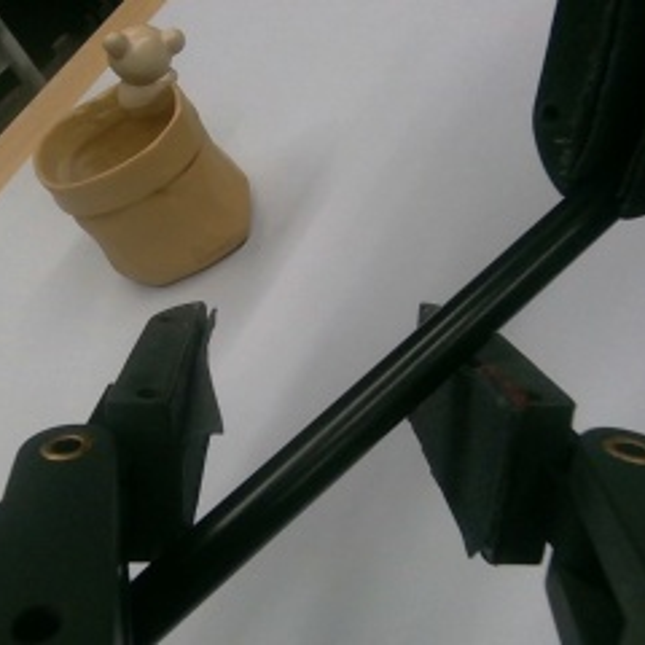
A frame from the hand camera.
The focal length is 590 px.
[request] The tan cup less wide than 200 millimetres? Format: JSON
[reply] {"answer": true}
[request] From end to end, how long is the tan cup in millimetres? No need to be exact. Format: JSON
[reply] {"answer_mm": 98}
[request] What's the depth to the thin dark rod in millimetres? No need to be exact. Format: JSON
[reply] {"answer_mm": 73}
